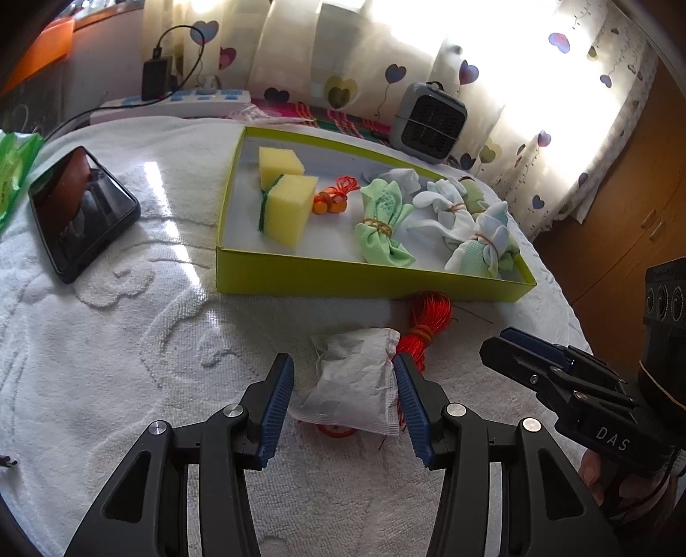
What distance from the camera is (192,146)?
0.633ft

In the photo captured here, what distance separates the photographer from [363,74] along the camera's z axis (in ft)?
1.178

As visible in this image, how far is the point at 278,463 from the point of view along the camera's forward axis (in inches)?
3.87

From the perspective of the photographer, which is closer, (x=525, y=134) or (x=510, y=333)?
(x=510, y=333)

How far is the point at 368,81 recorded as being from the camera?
0.372 metres

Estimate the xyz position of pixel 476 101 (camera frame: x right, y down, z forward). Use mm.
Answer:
(298, -421, 417)

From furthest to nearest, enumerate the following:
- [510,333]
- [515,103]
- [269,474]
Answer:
[515,103] > [510,333] > [269,474]

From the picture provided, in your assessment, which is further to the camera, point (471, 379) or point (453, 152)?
point (453, 152)

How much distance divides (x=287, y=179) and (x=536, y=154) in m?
0.909

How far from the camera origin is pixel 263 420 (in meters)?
0.072

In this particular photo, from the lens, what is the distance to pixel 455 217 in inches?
8.76

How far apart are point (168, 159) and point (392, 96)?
432 millimetres

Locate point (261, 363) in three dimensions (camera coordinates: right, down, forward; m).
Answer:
(-0.040, 0.036, 0.124)

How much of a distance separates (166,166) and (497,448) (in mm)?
268

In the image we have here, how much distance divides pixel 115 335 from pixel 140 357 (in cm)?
2.0

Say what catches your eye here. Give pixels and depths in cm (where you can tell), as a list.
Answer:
- small grey heater (433, 122): 34.1 cm
- black phone (77, 210)
- white paper pouch (356, 386): 10.4 cm
- orange trinket (329, 203): 18.4 cm
- power strip (193, 96): 25.5 cm
- green plastic bag (13, 167)

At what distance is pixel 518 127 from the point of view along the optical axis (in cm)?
47.2

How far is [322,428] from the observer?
4.41 inches
